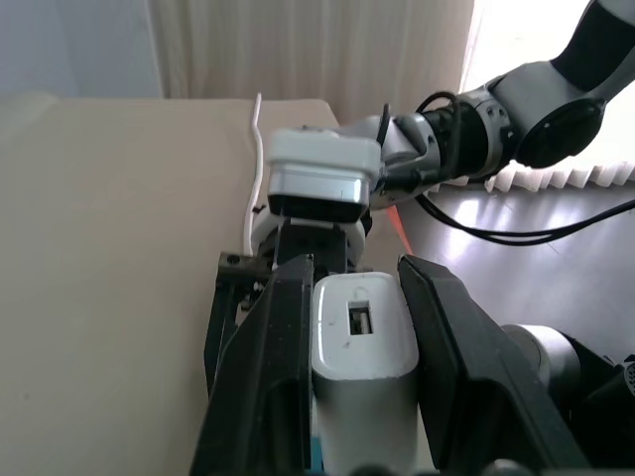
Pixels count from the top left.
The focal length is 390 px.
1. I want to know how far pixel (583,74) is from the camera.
The depth of pixel (583,74) is 10.5 in.
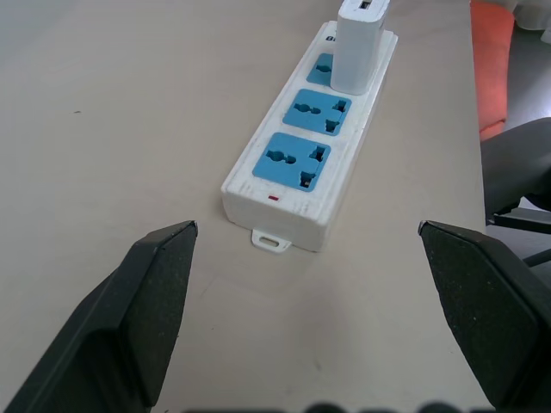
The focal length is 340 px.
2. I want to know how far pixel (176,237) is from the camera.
The depth of pixel (176,237) is 3.3 in.
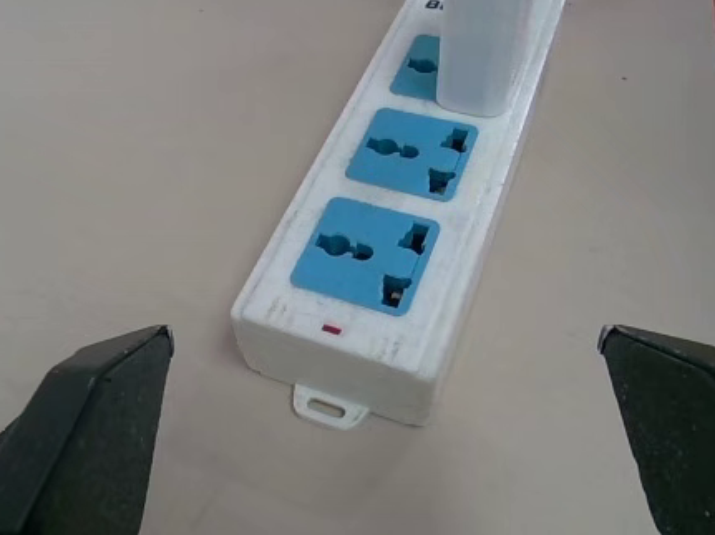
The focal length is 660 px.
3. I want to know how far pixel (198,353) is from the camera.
The depth of pixel (198,353) is 7.9 in.
